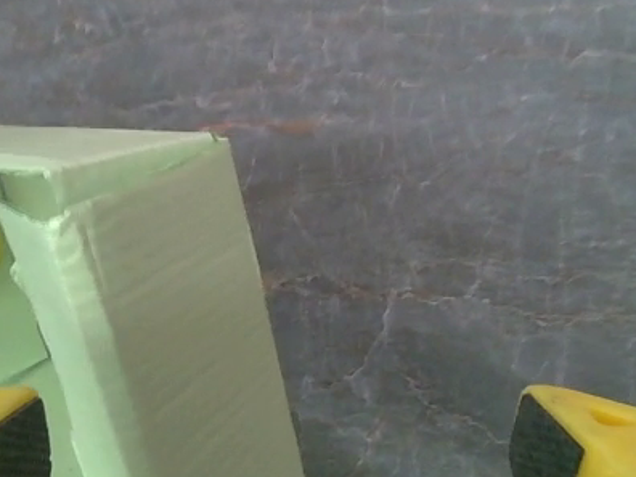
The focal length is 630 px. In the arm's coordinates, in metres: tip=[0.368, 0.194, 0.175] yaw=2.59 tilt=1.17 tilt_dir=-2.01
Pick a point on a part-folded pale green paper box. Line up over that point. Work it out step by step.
Part-folded pale green paper box: at (143, 331)
Going straight down, the gripper lands: below the image
Offset right in the image ≈ -0.028 m
Offset up in the image ≈ 0.021 m
Image right, in the arm's axes = (cos(yaw), sin(yaw)) = (cos(2.59), sin(2.59)) = (-0.852, 0.524)
Image up, in the arm's axes = (-sin(yaw), cos(yaw)) = (-0.524, -0.852)
Move = offset right · image right + offset up · image up = -0.028 · (-0.852, 0.524) + 0.021 · (-0.524, -0.852) = (0.013, -0.033) m
Goal = tip + move = (0.368, 0.194) + (0.013, -0.033) = (0.381, 0.161) m
Length of the move = √(0.013² + (-0.033)²) = 0.035 m
Lined up already (within 0.02 m)? 0.035 ≥ 0.02, so no
